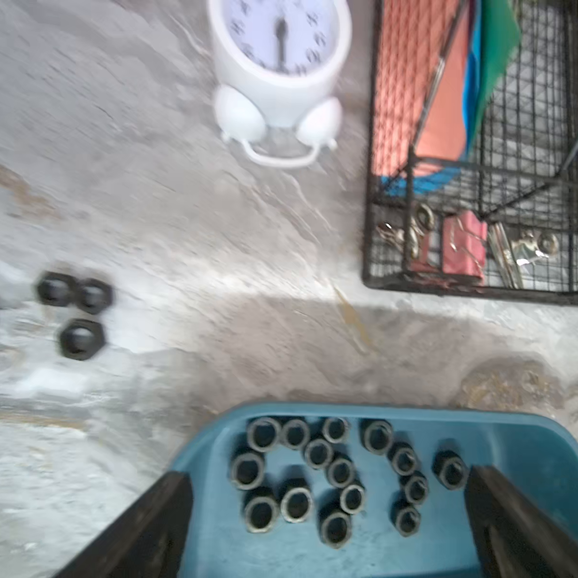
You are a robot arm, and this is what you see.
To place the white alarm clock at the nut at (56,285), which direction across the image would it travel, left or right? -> left
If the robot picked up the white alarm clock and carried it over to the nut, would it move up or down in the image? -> down
